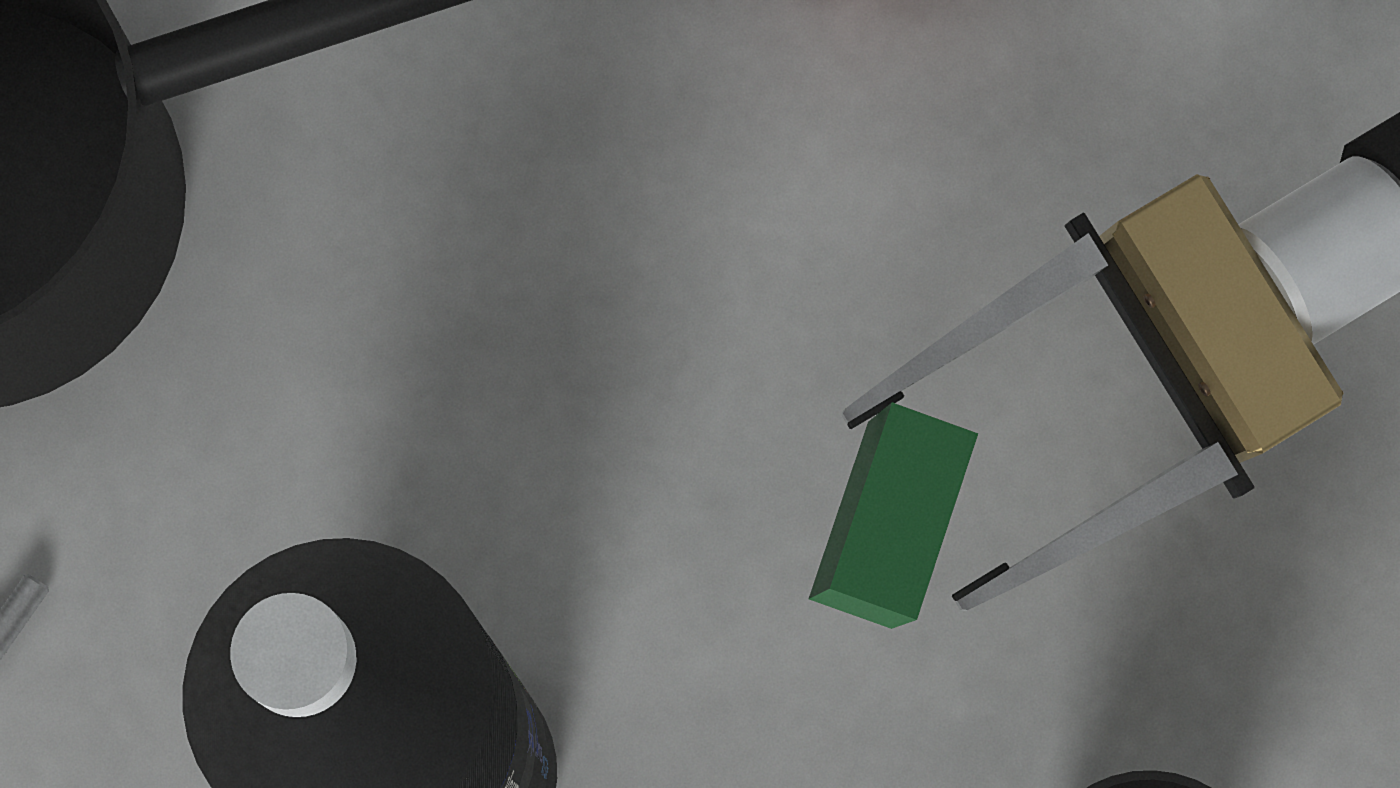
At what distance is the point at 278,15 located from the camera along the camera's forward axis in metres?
0.974

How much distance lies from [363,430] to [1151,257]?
31.1cm

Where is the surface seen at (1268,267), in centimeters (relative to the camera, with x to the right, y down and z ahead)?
(18.7, -4.2, 91.6)

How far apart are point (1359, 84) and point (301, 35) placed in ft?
1.319

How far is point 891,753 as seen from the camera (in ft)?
3.320

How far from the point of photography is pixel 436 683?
76.5cm

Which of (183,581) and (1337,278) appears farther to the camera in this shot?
(183,581)

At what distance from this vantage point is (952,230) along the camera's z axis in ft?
3.470

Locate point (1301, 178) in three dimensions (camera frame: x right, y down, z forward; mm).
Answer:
(228, -82, 1058)

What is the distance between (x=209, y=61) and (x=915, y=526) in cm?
30.3

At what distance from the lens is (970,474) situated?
1.035 metres

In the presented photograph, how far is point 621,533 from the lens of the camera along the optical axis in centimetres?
103.4

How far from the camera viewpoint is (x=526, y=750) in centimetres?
89.6

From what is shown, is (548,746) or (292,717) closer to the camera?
(292,717)

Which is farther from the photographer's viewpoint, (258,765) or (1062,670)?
(1062,670)

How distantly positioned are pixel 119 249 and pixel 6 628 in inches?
5.82

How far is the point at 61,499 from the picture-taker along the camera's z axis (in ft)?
3.423

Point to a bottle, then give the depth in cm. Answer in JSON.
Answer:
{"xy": [356, 680], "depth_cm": 73.1}
